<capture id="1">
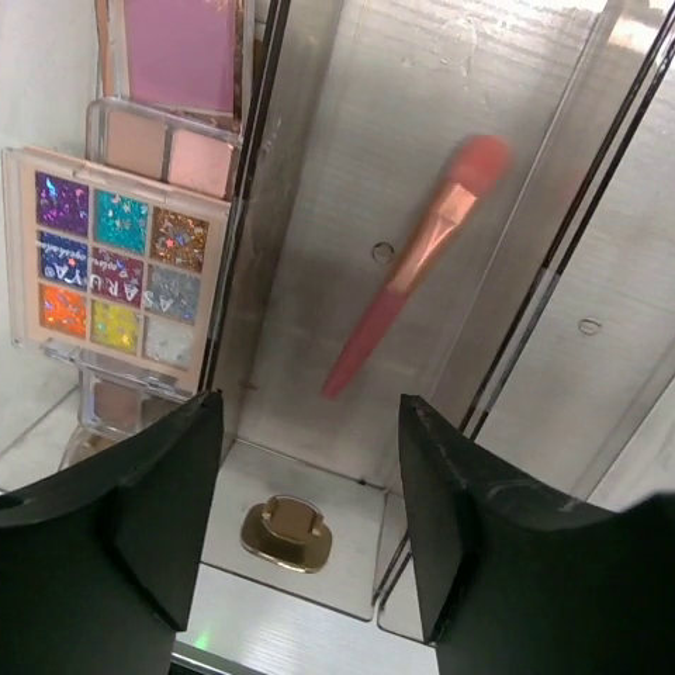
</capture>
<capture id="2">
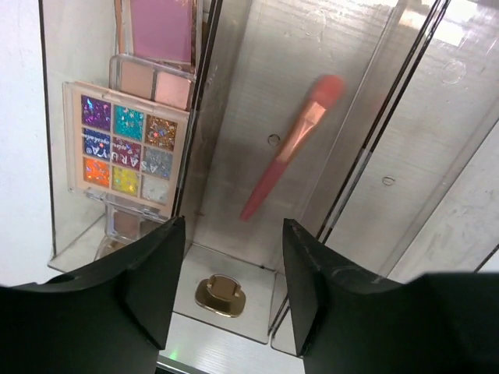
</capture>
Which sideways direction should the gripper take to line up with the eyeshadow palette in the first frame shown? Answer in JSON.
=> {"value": "left"}
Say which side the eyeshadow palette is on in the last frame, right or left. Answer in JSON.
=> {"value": "left"}
